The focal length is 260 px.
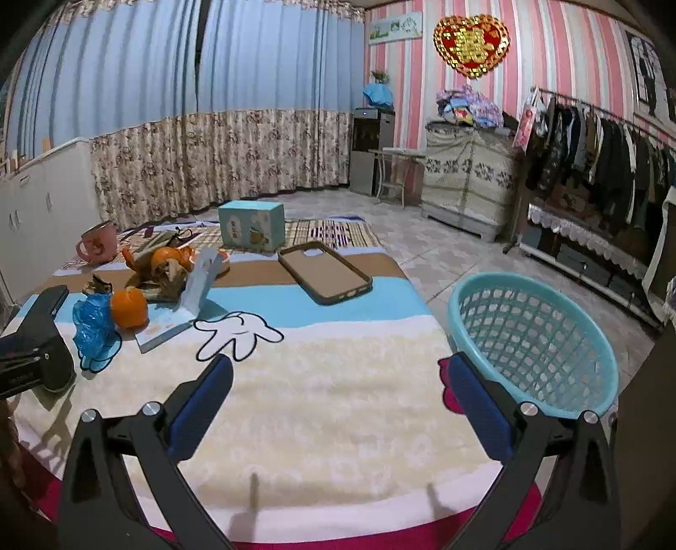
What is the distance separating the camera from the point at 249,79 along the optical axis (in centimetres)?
186.6

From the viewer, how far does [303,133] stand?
2.525 meters

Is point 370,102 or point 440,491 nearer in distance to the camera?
point 440,491

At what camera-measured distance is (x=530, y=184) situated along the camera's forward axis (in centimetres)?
158.1

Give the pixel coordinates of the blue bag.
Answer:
[95, 326]

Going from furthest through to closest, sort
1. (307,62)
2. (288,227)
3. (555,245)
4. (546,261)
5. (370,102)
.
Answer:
(370,102)
(307,62)
(546,261)
(555,245)
(288,227)

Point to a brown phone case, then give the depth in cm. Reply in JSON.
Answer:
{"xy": [325, 271], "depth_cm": 35.0}

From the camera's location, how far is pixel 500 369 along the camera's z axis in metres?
0.377

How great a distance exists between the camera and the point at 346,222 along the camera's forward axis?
541mm

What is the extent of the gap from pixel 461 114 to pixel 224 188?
7.366 ft

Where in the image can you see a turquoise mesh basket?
(537, 339)

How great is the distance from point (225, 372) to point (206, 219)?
7.606 feet

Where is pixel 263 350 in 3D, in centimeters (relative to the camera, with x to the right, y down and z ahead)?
(-6.9, 6.6, 22.6)

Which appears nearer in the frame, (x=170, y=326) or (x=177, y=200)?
(x=170, y=326)

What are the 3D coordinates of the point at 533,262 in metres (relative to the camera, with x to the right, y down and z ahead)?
(1.490, -0.121, 1.588)

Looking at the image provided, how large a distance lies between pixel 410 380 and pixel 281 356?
0.375ft

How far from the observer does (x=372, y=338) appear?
248mm

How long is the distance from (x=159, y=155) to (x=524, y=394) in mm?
2571

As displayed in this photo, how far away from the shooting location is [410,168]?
244.4cm

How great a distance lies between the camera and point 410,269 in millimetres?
1389
